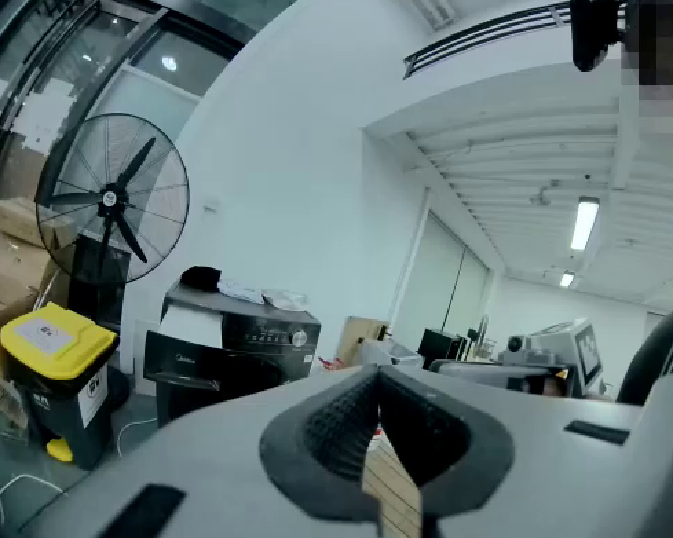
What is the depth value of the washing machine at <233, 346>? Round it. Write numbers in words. two feet
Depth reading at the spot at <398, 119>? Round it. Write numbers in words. five feet
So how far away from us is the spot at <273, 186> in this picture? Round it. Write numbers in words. five feet
